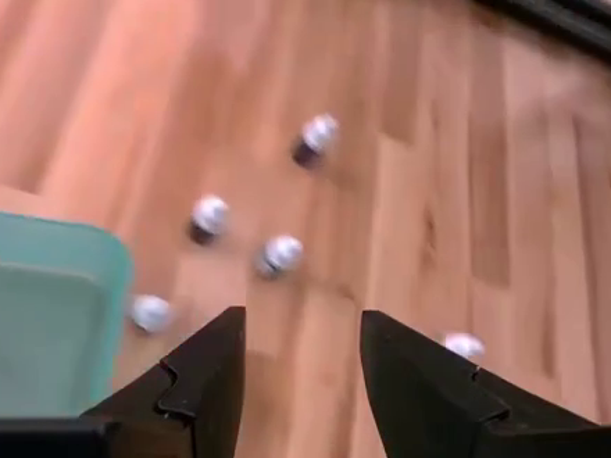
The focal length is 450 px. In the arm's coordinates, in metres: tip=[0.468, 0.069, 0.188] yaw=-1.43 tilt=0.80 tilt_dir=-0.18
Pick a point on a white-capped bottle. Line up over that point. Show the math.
White-capped bottle: at (278, 258)
Where the gripper would land: (198, 397)
Error right in the picture ≈ 0.036 m
Error up in the picture ≈ 0.077 m
Picture right, in the arm's axes = (cos(yaw), sin(yaw)) = (cos(-1.43), sin(-1.43)) = (0.140, -0.990)
Picture up, in the arm's axes = (-sin(yaw), cos(yaw)) = (0.990, 0.140)
Move = error right * picture right + error up * picture up = 0.036 * (0.140, -0.990) + 0.077 * (0.990, 0.140) = (0.081, -0.025) m
New position = tip + move = (0.468, 0.069) + (0.081, -0.025) = (0.549, 0.044) m
Length of the move = sqrt(0.081^2 + (-0.025)^2) = 0.085 m
Lined up before moving (within 0.02 m)? 0.085 >= 0.02, so no
